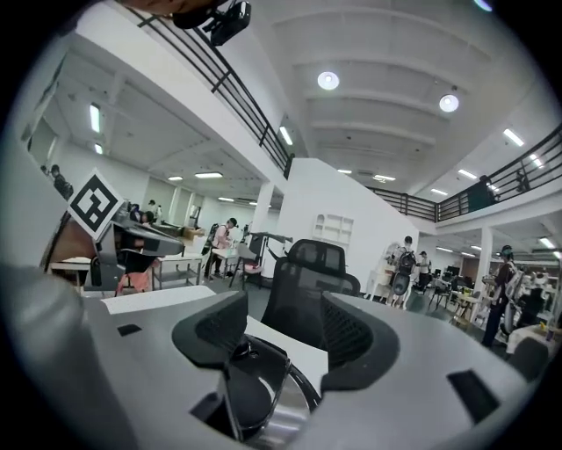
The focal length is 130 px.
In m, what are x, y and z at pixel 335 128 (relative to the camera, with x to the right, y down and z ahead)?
(2.329, -4.524, 5.060)

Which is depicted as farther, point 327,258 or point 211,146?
point 211,146

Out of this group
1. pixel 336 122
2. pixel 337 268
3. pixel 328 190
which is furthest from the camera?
pixel 336 122

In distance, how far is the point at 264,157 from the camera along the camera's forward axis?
2.868 metres

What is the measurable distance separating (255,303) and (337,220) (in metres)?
2.770

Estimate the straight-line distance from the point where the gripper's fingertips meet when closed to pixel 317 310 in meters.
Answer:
0.712

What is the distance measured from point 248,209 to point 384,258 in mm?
6582

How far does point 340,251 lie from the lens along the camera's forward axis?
0.702m

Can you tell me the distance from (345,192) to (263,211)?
7.742 ft

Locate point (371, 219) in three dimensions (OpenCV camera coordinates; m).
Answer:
(2.366, -0.220, 3.249)

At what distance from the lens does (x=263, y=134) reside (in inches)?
114.22

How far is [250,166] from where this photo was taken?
2.686 metres

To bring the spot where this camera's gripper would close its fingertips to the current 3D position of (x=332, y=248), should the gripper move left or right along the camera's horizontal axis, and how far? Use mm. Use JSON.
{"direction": "right", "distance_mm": 280}

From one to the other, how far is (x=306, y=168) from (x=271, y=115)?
6.423 ft

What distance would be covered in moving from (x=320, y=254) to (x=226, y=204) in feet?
25.037

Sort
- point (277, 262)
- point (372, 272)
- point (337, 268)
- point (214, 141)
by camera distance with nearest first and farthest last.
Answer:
point (337, 268) < point (277, 262) < point (214, 141) < point (372, 272)

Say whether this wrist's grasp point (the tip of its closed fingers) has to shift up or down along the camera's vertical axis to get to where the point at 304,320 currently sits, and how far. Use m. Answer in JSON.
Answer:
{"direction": "down", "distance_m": 0.480}

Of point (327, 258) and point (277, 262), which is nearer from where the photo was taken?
point (327, 258)

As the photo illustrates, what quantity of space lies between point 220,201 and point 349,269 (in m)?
7.243

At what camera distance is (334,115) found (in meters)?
4.482

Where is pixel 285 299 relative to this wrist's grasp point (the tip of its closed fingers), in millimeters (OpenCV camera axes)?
(12, 386, 648)

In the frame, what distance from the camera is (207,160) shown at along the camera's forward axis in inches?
125.56

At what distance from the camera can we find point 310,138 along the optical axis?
5643 millimetres

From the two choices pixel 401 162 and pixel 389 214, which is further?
pixel 401 162

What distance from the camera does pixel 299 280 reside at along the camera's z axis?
0.758 m

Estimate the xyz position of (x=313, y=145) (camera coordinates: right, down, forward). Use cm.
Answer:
(150.8, -428.2, 622.9)

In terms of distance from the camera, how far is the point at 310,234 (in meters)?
3.640
